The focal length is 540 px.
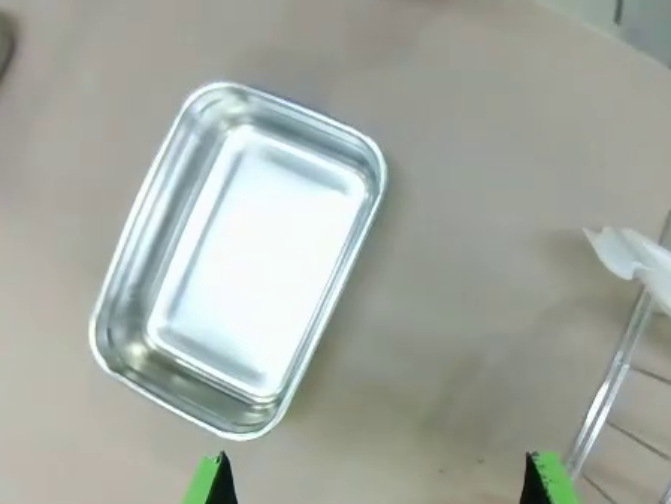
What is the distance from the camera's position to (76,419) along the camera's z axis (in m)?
0.355

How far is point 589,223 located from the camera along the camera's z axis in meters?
0.324

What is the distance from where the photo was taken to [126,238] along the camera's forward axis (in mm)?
298

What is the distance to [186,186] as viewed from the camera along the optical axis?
0.333 metres

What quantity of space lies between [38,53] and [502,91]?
0.355m

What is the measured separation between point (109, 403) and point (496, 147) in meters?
0.316

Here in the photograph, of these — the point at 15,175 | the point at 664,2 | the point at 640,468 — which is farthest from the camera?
the point at 664,2

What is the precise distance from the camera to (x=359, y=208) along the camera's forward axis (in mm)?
338

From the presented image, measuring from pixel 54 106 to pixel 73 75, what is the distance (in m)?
0.028

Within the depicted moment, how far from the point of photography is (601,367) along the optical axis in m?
0.318

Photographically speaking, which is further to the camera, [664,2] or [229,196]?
[664,2]

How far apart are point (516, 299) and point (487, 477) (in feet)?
0.386

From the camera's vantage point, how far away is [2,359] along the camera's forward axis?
1.194ft

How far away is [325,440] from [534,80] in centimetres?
27.4

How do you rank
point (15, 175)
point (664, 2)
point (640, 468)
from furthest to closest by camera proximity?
1. point (664, 2)
2. point (15, 175)
3. point (640, 468)

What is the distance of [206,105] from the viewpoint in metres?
0.309

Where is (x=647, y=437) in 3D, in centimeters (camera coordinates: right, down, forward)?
(21.3, 12.2, 31.0)

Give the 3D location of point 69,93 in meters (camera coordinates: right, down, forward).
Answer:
(-0.201, -0.124, 0.367)

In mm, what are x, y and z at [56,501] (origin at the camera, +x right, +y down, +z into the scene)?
(-222, 192, 354)

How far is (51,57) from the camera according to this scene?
0.372 meters

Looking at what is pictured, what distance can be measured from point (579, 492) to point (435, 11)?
0.340 meters

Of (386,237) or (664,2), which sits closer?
(386,237)

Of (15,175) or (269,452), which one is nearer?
(269,452)
